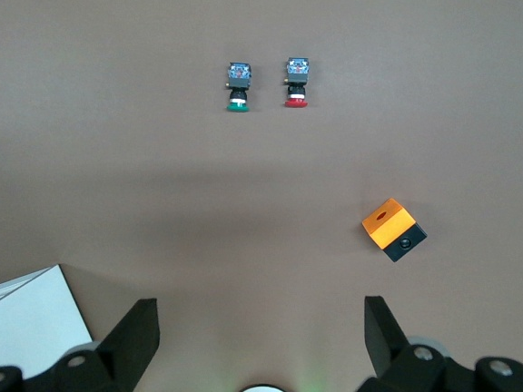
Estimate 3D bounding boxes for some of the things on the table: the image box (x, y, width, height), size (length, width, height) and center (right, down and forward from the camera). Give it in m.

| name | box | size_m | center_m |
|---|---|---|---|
| orange and black block | [362, 198, 65, 64] | [0.074, 0.071, 0.077] | [0.224, 0.054, 0.601] |
| small electronic component | [226, 63, 26, 50] | [0.079, 0.038, 0.026] | [-0.039, -0.185, 0.597] |

